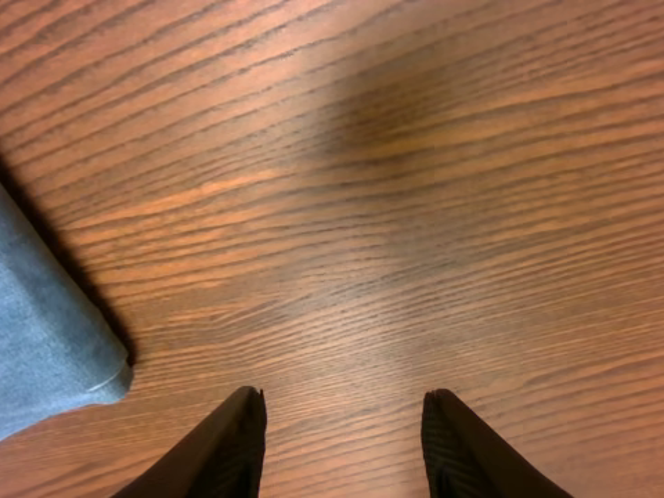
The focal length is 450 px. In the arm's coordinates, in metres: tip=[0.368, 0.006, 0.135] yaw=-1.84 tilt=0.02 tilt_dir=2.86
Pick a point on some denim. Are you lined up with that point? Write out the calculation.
Denim: pixel (15, 354)
Going straight down, the gripper lands at: (343, 193)
Gap right in the image ≈ -0.176 m
Gap up in the image ≈ -0.084 m
Image right, in the arm's axes = (cos(yaw), sin(yaw)) = (cos(-1.84), sin(-1.84)) = (-0.266, -0.964)
Image up, in the arm's axes = (-sin(yaw), cos(yaw)) = (0.964, -0.266)
Move = gap right × image right + gap up × image up = -0.176 × (-0.266, -0.964) + (-0.084) × (0.964, -0.266) = (-0.034, 0.192) m
Goal = tip + move = (0.368, 0.006) + (-0.034, 0.192) = (0.334, 0.198) m
Distance to move = √((-0.034)² + 0.192²) = 0.195 m
Lined up (within 0.02 m)? 0.195 ≥ 0.02, so no
